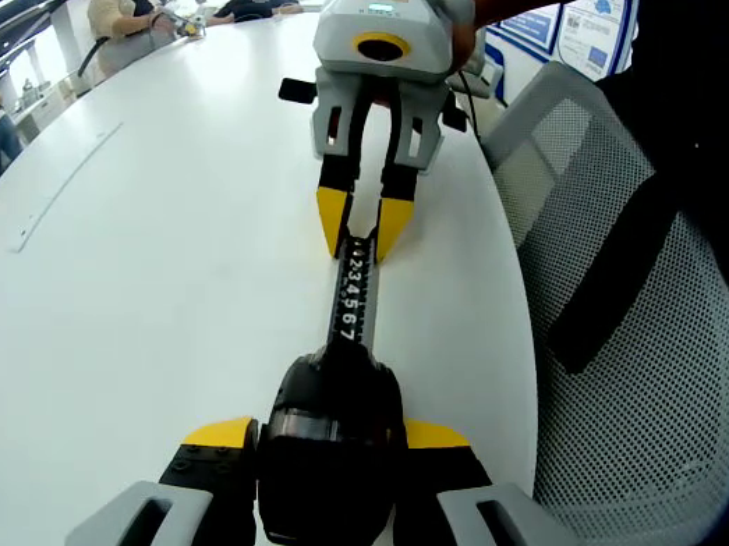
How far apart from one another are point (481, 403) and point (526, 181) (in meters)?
0.248

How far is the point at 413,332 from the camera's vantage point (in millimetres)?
190

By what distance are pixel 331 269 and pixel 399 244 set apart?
58mm

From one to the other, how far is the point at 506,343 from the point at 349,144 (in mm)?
175

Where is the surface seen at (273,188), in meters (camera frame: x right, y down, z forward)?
(-0.082, -0.078, 0.255)

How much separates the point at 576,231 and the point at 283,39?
878mm

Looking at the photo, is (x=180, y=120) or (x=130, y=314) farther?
(x=180, y=120)

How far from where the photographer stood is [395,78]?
6.37 inches

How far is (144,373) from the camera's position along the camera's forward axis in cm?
15.0

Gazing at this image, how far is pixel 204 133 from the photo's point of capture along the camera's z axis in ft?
1.026

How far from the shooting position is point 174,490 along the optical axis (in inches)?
1.93

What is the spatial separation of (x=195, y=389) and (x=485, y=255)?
0.784 ft

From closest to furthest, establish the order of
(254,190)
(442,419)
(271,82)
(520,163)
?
(442,419) → (254,190) → (520,163) → (271,82)

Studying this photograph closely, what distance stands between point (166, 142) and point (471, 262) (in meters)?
0.393

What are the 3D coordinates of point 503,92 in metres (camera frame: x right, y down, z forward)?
(1.405, -1.768, 2.266)

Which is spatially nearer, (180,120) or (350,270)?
(350,270)

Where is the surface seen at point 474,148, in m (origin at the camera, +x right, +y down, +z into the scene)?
(0.140, -0.156, 0.328)

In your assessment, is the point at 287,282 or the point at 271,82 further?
the point at 271,82

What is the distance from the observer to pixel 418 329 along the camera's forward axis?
192mm

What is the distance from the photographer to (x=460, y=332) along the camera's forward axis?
19.3 cm

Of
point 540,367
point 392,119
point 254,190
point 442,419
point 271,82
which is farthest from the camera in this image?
point 271,82

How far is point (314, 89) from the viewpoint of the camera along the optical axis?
207mm

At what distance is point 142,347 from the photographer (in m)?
0.160
